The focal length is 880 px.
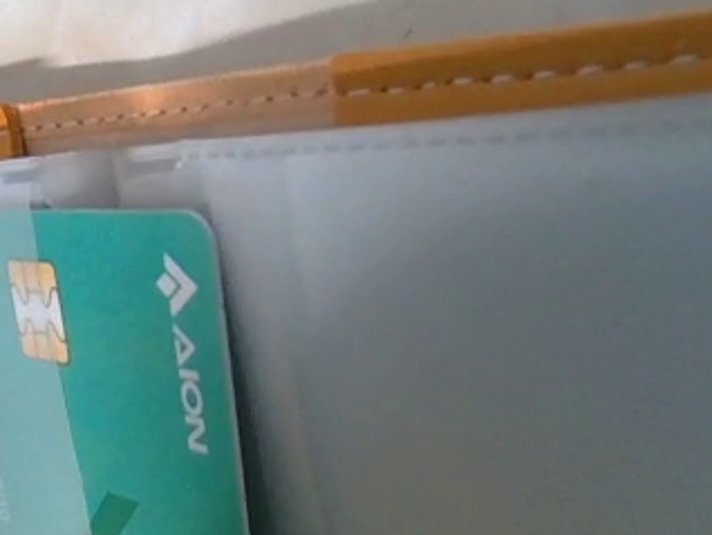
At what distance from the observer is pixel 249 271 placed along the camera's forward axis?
0.256 feet

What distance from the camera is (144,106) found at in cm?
9.3

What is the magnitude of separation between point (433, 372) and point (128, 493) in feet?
0.122

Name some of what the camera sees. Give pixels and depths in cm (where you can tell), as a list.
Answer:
- clear sleeve (527, 493)
- teal credit card (106, 493): 9.0 cm

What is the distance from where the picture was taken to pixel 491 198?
67mm

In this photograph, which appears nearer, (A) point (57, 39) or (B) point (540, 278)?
(B) point (540, 278)

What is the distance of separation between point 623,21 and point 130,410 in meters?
0.054

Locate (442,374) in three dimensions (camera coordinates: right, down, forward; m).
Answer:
(0.007, 0.009, 0.070)

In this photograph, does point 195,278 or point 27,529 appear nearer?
point 195,278

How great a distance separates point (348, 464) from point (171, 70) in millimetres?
44

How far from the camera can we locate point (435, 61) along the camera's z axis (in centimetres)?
7.5

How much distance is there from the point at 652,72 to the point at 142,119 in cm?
5.1

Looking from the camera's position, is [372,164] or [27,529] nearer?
[372,164]

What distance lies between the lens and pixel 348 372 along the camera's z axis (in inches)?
2.93

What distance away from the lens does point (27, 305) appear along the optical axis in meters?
0.090

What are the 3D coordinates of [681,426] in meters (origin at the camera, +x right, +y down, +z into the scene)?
(0.022, 0.011, 0.061)

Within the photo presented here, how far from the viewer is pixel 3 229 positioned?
0.090 m

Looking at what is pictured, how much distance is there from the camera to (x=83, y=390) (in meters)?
0.088
